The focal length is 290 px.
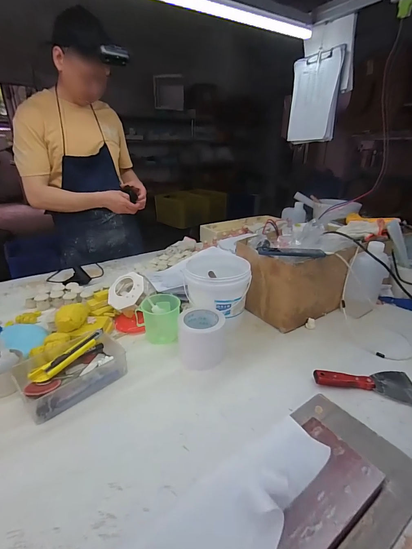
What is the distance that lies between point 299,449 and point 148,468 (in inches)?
9.21

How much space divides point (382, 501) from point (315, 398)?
0.598ft

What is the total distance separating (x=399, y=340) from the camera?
742 mm

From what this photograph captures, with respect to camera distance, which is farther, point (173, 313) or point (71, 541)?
point (173, 313)

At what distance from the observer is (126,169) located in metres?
1.365

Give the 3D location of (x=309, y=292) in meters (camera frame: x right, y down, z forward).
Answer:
(0.274, 0.048, 0.761)

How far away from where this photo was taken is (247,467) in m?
0.428

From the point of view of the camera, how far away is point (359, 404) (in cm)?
56.3

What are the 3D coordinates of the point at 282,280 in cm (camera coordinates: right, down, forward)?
(19.4, 1.5, 72.9)

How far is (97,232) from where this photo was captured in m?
1.189

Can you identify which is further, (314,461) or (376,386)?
(376,386)

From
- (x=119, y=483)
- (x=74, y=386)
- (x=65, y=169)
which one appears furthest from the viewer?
(x=65, y=169)

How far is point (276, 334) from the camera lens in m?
0.822

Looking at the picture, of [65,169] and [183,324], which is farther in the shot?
[65,169]

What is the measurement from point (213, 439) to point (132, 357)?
0.918 ft

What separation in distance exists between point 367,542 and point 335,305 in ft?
1.852

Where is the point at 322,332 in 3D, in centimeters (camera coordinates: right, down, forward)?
(31.8, 15.7, 78.1)

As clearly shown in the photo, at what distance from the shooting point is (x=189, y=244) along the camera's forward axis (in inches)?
52.42

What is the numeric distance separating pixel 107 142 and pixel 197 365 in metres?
0.968

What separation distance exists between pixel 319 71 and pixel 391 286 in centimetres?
87.1

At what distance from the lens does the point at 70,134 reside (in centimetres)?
106.9

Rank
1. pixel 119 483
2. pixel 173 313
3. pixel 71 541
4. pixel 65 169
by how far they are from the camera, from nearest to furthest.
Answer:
pixel 71 541 < pixel 119 483 < pixel 173 313 < pixel 65 169

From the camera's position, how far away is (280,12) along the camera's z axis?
1093 millimetres
